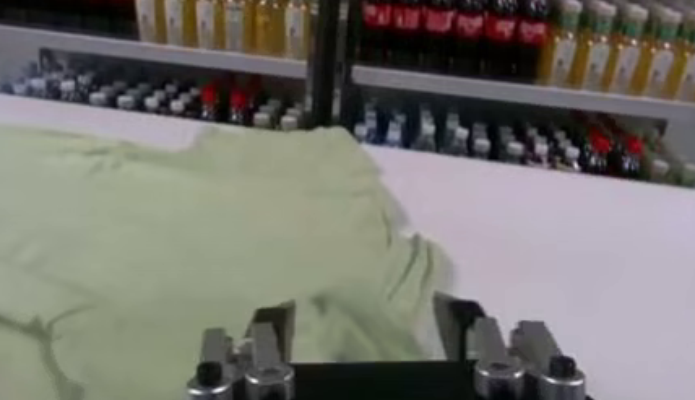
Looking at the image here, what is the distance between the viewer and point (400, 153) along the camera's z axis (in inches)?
22.35

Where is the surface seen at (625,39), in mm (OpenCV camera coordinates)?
(618, -354, 1177)

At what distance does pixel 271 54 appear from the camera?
1289mm

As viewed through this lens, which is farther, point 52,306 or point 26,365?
point 52,306

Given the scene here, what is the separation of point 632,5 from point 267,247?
115.9 cm

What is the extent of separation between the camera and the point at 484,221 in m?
0.451

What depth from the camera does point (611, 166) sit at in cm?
128.4

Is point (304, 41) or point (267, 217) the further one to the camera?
point (304, 41)

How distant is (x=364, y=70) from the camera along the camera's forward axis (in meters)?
1.231

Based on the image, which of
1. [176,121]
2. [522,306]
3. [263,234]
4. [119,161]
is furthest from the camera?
[176,121]

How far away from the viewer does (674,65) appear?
1184 millimetres

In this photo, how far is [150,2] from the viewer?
1266 millimetres

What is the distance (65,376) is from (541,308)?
0.915ft

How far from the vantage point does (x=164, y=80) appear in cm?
155.8

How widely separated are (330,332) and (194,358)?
7.6 centimetres

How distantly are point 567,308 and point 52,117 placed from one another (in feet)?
1.750

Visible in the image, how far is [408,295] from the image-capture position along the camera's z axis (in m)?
0.347

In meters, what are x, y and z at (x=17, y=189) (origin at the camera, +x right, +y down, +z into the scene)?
(-0.261, -0.008, 0.425)

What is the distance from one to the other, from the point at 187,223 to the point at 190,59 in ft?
3.246

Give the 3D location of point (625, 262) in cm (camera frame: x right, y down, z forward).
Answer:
(21.6, 4.8, 41.2)

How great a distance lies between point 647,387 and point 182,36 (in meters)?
1.247

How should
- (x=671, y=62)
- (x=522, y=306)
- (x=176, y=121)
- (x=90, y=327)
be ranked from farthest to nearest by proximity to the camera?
(x=671, y=62), (x=176, y=121), (x=522, y=306), (x=90, y=327)

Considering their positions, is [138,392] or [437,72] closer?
[138,392]
